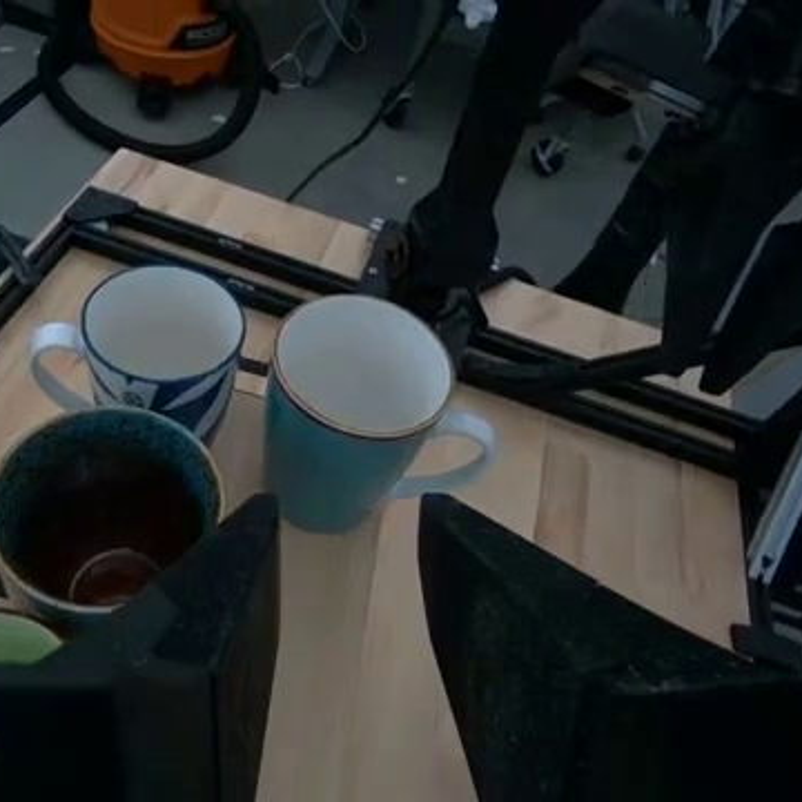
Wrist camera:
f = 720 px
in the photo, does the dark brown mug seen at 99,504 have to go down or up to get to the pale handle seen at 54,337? up
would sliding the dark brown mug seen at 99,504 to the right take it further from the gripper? nope
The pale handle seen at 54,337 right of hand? nope
